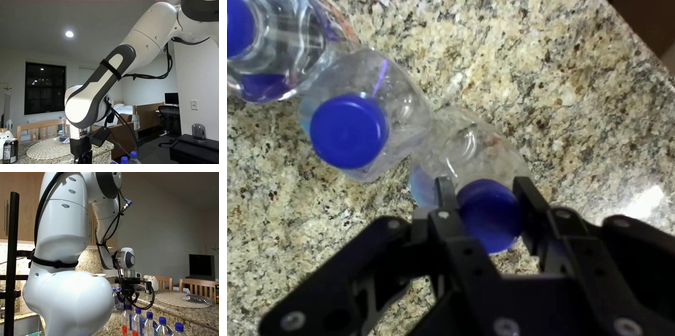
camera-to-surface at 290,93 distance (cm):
17.4
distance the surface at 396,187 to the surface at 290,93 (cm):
16.6
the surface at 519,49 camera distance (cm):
30.4
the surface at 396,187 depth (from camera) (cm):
32.7
